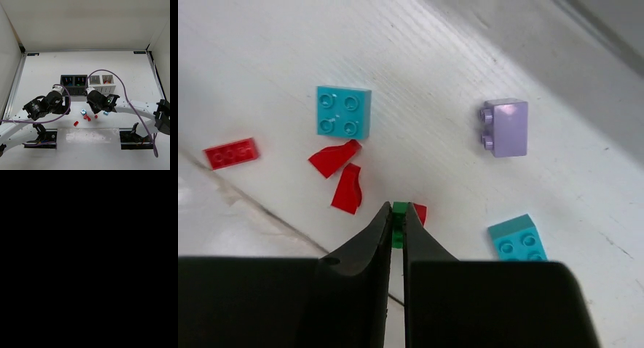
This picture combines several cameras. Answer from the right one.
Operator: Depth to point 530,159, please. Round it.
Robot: ~8 in
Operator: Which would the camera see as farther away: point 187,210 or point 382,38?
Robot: point 187,210
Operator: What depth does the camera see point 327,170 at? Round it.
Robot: ~8 in
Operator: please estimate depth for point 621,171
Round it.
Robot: ~8 in
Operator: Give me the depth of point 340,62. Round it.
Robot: ~8 in
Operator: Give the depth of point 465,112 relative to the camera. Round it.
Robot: ~8 in
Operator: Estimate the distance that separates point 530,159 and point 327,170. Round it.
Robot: ~6 in
